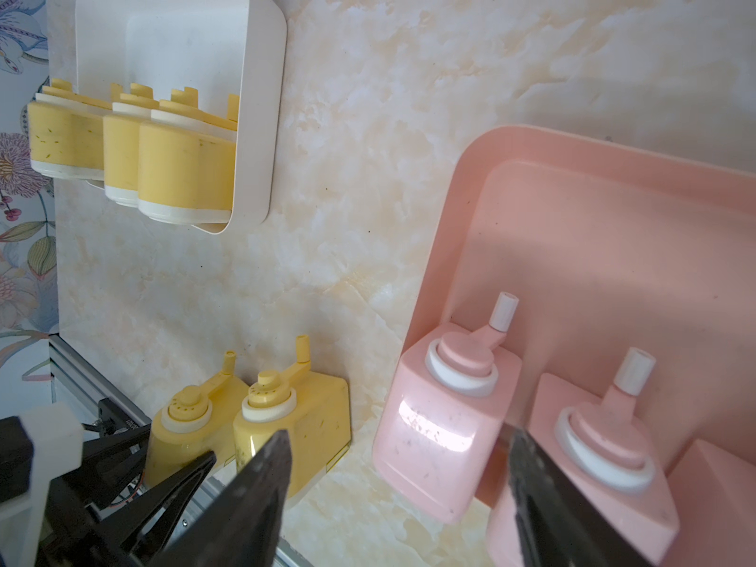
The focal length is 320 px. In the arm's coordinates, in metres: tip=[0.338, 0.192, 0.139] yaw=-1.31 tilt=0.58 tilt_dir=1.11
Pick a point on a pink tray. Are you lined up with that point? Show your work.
Pink tray: pixel (698, 262)
Going straight down, the gripper lands at: (453, 384)
Gap right in the image ≈ 0.100 m
Gap up in the image ≈ 0.050 m
Image right, in the arm's axes = (cos(yaw), sin(yaw)) = (cos(-1.31), sin(-1.31)) = (0.258, -0.966)
Image up, in the arm's axes = (-sin(yaw), cos(yaw)) = (0.966, 0.258)
Move = gap right × image right + gap up × image up = 0.100 × (0.258, -0.966) + 0.050 × (0.966, 0.258) = (0.074, -0.084) m
Goal = tip + move = (0.338, 0.192) + (0.074, -0.084) = (0.412, 0.108) m
Length of the move = √(0.074² + (-0.084)²) = 0.112 m
Lined up (within 0.02 m)? 0.112 ≥ 0.02, so no
